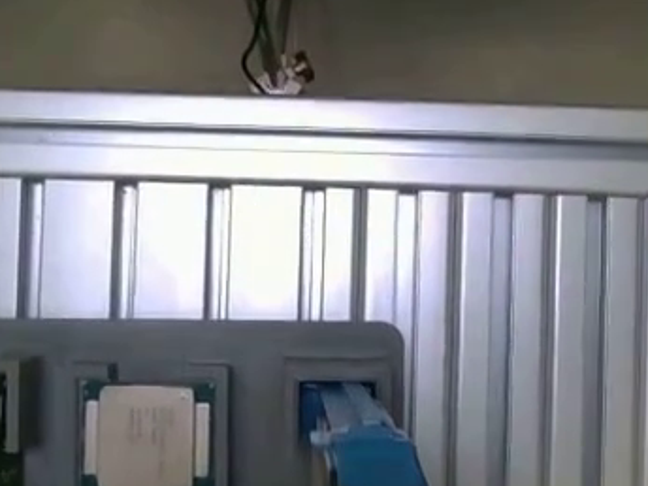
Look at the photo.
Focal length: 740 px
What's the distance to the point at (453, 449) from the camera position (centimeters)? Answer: ~30.5 centimetres
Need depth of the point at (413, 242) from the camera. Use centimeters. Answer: ~31.3 centimetres
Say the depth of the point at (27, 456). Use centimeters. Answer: ~29.2 centimetres
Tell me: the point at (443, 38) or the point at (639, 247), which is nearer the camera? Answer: the point at (639, 247)
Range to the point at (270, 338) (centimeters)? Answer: ~29.8 centimetres
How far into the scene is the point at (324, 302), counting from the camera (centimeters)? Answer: ~30.9 centimetres
